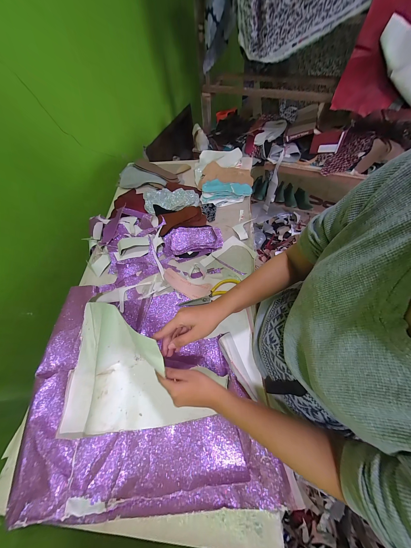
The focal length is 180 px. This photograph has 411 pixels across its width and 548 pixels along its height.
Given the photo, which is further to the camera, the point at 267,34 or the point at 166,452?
the point at 267,34

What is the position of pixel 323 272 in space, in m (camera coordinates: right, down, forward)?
(0.161, -0.002, 0.247)

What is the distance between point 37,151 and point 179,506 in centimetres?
137.6

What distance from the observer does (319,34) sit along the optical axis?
28.72 inches

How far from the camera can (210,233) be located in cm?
65.2

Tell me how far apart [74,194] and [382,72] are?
5.108ft

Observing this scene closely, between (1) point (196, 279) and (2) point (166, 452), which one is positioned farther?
(1) point (196, 279)

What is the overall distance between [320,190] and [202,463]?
220.4 cm

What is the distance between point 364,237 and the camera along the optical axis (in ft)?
0.703

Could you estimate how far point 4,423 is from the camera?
2.644 ft

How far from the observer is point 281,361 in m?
0.349

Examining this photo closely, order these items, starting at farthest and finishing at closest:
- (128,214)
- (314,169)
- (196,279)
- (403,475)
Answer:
(314,169)
(128,214)
(196,279)
(403,475)

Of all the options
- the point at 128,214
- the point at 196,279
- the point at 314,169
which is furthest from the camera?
the point at 314,169

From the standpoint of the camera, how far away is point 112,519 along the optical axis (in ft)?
1.142

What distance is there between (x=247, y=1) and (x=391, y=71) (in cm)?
61.4

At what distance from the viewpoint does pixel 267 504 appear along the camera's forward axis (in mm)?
344

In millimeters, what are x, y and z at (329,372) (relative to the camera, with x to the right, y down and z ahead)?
(147, 117, 215)

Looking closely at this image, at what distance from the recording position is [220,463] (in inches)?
15.18

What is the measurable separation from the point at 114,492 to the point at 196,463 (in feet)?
0.560

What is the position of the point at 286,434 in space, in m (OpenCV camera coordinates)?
(0.126, 0.249, 0.282)

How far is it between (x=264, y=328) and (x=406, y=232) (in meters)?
0.293

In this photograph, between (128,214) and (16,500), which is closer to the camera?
(16,500)

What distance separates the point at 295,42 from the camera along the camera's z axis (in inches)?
29.69
